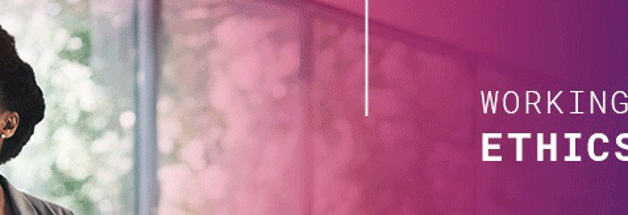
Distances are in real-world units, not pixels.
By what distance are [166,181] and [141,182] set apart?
57mm

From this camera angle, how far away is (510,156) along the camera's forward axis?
111 inches

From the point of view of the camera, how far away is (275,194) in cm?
278

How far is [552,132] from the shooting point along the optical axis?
2845mm

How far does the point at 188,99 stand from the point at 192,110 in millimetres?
26

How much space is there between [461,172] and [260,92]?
1.56ft

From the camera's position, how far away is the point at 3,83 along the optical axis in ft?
8.67

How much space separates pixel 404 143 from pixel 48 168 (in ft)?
2.59

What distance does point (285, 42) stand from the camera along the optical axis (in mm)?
2807

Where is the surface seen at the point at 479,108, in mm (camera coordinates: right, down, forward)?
(362, 3, 2836)

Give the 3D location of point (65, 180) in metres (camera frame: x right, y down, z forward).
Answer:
(-0.55, 0.16, 2.71)

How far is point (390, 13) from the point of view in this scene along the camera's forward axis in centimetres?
282

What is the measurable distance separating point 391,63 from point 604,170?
1.70ft

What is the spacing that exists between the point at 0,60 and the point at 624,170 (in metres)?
1.39

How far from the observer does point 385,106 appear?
281 cm

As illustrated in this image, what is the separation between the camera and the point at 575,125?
9.38 feet

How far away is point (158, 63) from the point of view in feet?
9.20

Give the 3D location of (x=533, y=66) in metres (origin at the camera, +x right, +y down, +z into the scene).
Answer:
(0.48, -0.09, 2.85)
